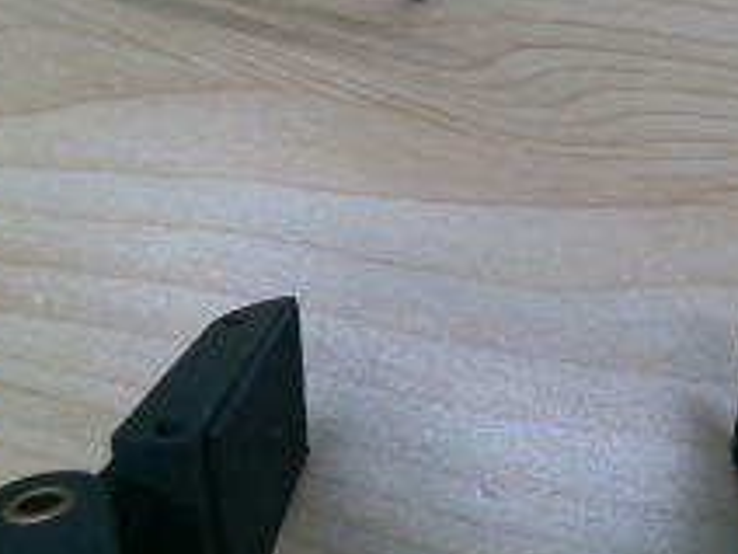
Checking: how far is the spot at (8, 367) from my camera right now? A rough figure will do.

The camera sees the spot at (8, 367) at a depth of 119 mm.

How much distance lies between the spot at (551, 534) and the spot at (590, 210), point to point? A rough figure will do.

The Euclidean distance from the spot at (551, 534) to the spot at (590, 210) measures 55 mm.

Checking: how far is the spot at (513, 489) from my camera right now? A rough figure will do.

The photo places the spot at (513, 489) at a depth of 100 mm.

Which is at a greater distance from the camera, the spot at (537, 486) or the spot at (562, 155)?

Between the spot at (537, 486) and the spot at (562, 155), the one lying at greater depth is the spot at (562, 155).

